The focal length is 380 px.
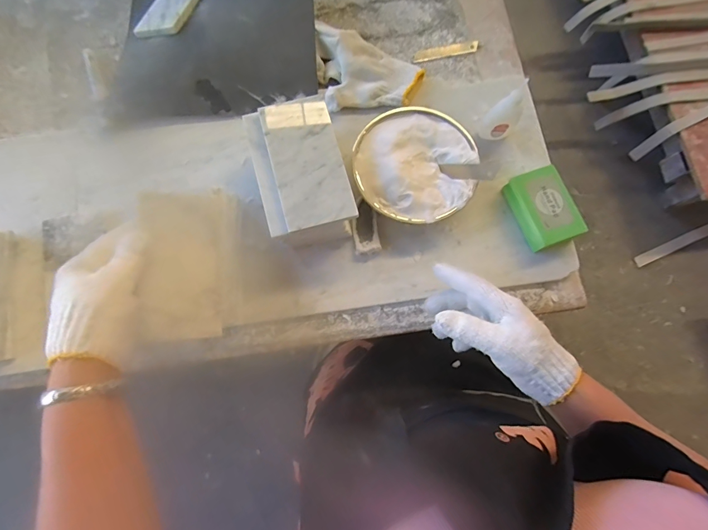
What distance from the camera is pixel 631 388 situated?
125.7cm

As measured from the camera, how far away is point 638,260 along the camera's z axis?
1416 millimetres

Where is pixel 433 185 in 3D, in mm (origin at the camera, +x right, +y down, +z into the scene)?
(94, -94, 456)

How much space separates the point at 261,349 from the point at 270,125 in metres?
0.261

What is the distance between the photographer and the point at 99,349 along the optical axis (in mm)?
308

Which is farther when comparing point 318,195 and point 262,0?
point 262,0

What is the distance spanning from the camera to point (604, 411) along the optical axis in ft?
1.102

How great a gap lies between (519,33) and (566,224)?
1854 millimetres

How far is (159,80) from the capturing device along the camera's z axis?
49.6 cm

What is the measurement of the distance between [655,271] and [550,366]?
1417mm

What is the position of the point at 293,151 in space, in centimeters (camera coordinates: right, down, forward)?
(-6.6, -12.4, 41.9)

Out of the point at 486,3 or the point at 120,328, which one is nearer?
the point at 120,328

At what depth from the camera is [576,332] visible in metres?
1.287

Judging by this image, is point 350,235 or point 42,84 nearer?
point 350,235

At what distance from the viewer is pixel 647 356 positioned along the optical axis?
51.29 inches

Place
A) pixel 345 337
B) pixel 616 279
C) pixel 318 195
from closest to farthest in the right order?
pixel 318 195, pixel 345 337, pixel 616 279

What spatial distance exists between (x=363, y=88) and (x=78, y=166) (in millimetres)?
382

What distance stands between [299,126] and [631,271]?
1.476 metres

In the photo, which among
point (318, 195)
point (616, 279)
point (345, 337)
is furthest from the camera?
point (616, 279)

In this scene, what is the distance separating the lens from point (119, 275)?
339 mm

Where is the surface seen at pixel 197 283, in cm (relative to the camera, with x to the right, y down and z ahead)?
(-15.4, 1.8, 37.9)

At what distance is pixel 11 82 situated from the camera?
0.534 m

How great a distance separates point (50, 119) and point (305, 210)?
40.3 cm
